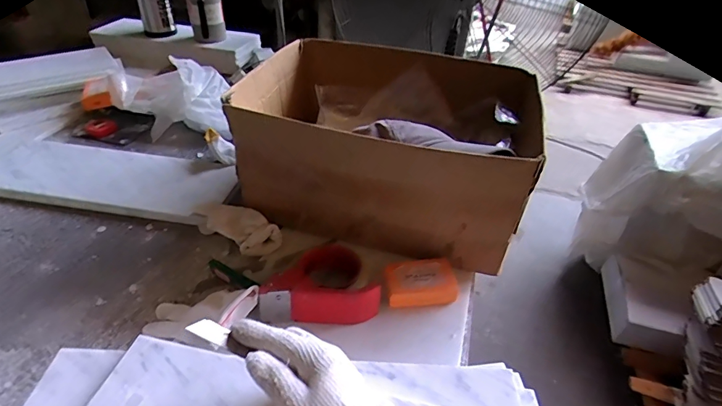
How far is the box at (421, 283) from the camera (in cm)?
57.8
